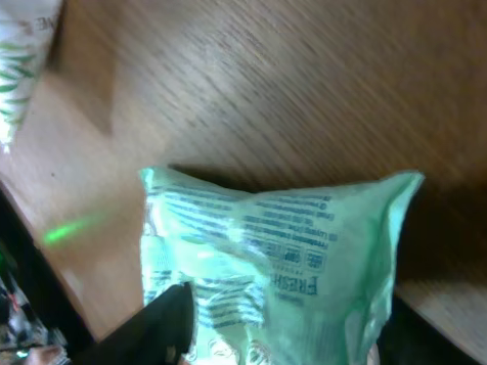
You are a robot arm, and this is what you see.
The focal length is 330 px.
claw tip to the green packet seen at (282,255) distance ... 0.6 inches.
